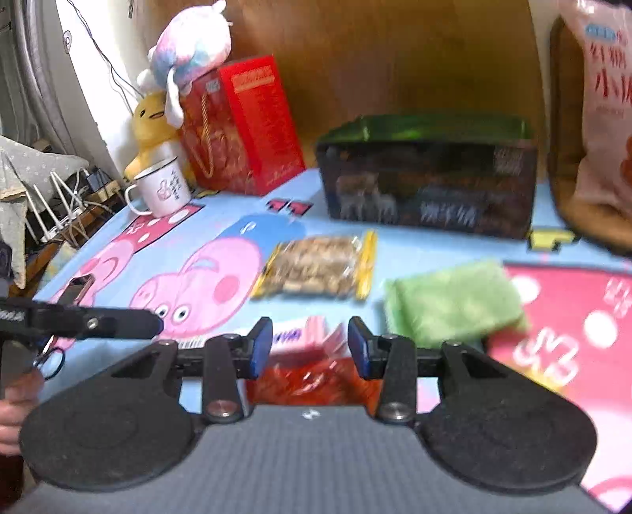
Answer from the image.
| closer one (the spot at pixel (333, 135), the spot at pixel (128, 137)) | the spot at pixel (333, 135) |
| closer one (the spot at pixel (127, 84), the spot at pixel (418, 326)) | the spot at pixel (418, 326) |
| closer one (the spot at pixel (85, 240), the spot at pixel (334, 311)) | the spot at pixel (334, 311) |
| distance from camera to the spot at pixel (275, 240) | 305 millimetres |
